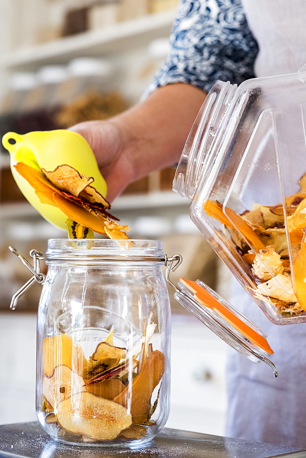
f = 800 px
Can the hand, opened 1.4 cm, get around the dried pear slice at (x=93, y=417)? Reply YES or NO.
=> NO
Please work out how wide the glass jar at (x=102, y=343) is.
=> 10.7 cm
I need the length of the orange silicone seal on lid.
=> 9.5 cm
